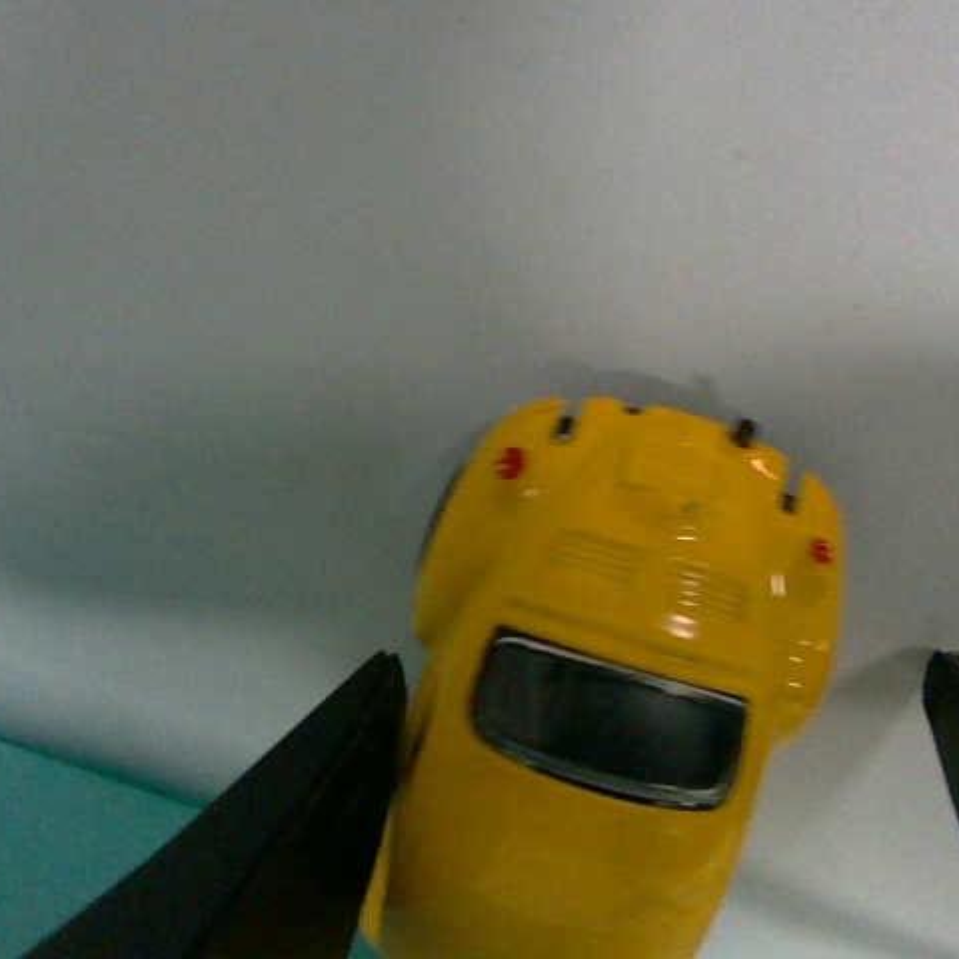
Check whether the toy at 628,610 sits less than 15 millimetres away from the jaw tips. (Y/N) N
